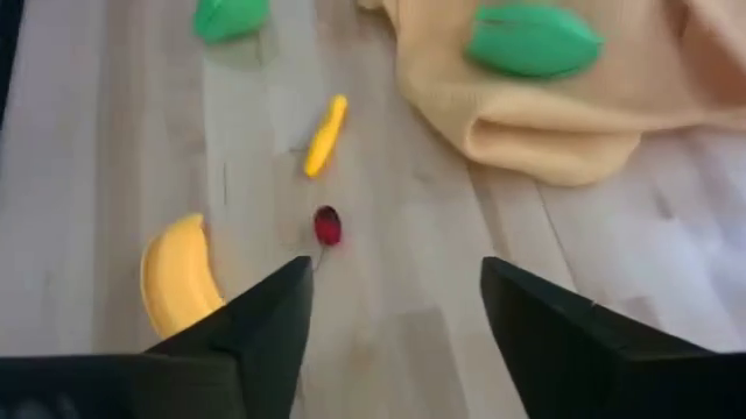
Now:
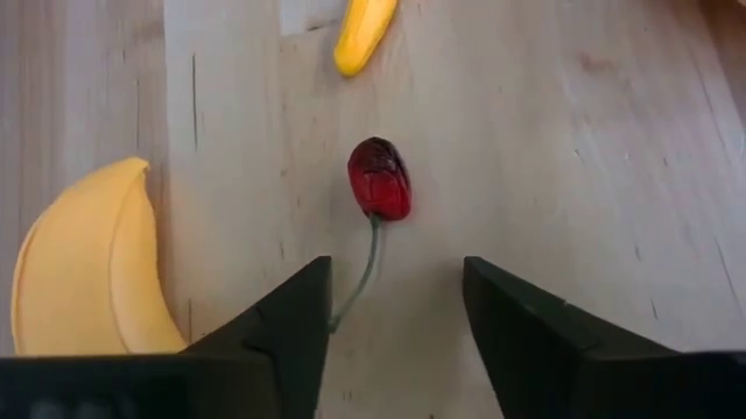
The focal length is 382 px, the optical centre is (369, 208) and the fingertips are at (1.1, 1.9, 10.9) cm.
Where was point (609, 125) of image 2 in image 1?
[430, 204]
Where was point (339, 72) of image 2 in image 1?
[306, 176]
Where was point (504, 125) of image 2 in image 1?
[384, 203]
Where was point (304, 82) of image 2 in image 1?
[287, 179]
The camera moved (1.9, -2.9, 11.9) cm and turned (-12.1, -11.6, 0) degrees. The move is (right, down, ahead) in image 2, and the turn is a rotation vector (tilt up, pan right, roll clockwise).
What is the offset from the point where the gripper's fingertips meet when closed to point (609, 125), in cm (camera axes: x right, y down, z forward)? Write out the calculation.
In image 1: (430, 204)
Lens distortion: small
Without the rotation = (430, 204) rotated by (12.1, 11.6, 0) degrees = (516, 119)
Shift in x = 516 - 609 = -93 px
Pixels from centre = 516 - 369 = 147 px
Depth = (focal length * move right - pixels from centre * move ahead) / shift = (382 * 1.9 - 147 * 11.9) / (-93) = (725.8 - 1749.3) / (-93) = -1023.5 / (-93) = 11.0 cm
Right of the camera = (x - centre x) * depth / focal length = (609 - 369) * 11.0 / 382 = 6.9 cm
Down from the camera = (y - centre y) * depth / focal length = (125 - 208) * 11.0 / 382 = -2.4 cm
Offset = (right, down, depth) - fingertips = (6.9, -2.4, 11.0) - (1.1, 1.9, 10.9) = (5.8, -4.3, 0.1) cm
Would the fingertips close on that exact spot? no
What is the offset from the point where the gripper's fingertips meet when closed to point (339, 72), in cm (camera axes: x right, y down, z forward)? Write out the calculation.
In image 1: (306, 176)
Lens distortion: small
Without the rotation = (306, 176) rotated by (12.1, 11.6, 0) degrees = (383, 93)
Shift in x = 383 - 339 = 44 px
Pixels from centre = 383 - 369 = 14 px
Depth = (focal length * move right - pixels from centre * move ahead) / shift = (382 * 1.9 - 14 * 11.9) / 44 = (725.8 - 166.6) / 44 = 559.2 / 44 = 12.7 cm
Right of the camera = (x - centre x) * depth / focal length = (339 - 369) * 12.7 / 382 = -1.0 cm
Down from the camera = (y - centre y) * depth / focal length = (72 - 208) * 12.7 / 382 = -4.5 cm
Offset = (right, down, depth) - fingertips = (-1.0, -4.5, 12.7) - (1.1, 1.9, 10.9) = (-2.1, -6.4, 1.8) cm
Would the fingertips close on that exact spot? no
